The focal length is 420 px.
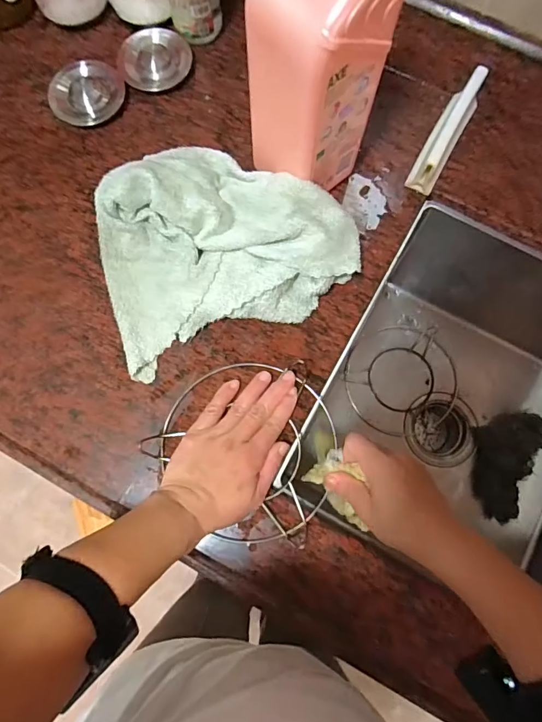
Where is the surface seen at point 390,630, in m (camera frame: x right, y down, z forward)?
(0.107, 0.241, 0.375)

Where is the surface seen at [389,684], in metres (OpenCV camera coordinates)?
(0.103, 0.280, 0.363)

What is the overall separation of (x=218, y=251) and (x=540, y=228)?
348 millimetres

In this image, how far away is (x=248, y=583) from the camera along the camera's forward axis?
1.253 feet

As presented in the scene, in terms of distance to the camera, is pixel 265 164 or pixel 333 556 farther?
pixel 265 164

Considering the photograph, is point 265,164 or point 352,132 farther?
point 265,164

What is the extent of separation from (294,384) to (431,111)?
1.180 feet

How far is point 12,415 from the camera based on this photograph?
415 mm

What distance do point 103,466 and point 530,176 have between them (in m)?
0.551

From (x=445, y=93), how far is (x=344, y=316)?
299 millimetres

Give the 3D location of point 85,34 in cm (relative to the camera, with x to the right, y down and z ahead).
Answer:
(-22.8, -40.1, 51.4)

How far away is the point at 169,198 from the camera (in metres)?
0.408

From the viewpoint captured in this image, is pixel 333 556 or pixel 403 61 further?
pixel 403 61

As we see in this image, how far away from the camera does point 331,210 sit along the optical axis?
40.1cm

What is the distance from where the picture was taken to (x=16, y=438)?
0.410m

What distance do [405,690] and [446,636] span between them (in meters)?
0.057

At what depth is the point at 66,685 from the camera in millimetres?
246

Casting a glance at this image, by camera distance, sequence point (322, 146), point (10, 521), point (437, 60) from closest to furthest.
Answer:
point (322, 146)
point (437, 60)
point (10, 521)

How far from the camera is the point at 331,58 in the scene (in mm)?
279

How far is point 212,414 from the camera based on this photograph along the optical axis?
0.396 metres

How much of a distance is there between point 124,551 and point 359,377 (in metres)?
0.429

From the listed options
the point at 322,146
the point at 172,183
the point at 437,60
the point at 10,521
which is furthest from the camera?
the point at 10,521

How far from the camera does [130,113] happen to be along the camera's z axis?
1.594 feet
